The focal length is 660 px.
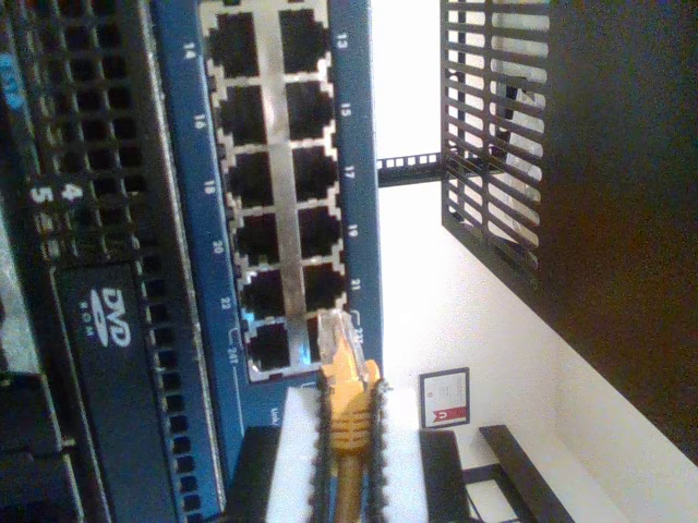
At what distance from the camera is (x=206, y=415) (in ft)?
0.510

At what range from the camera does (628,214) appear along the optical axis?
319mm

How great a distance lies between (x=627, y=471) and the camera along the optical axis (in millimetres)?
2594

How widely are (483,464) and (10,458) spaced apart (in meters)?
2.992

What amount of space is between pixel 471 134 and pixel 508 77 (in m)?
0.087

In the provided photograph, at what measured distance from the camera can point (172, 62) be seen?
0.442 feet

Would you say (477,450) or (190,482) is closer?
(190,482)

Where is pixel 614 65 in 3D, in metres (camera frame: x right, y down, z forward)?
(0.121, -0.091, 0.315)

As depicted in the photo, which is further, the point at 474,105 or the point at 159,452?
the point at 474,105

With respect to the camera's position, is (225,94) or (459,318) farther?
(459,318)

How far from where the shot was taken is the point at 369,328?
16.8 centimetres

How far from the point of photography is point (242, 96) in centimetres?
14.1

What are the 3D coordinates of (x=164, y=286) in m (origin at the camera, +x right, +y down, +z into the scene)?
(-0.041, 0.006, 0.142)

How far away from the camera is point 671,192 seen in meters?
0.287

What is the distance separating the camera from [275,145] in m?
0.146

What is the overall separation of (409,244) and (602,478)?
4.242 feet

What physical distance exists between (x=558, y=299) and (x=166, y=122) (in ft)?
1.027

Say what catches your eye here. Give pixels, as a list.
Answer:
- small clear plastic plug (336, 332)
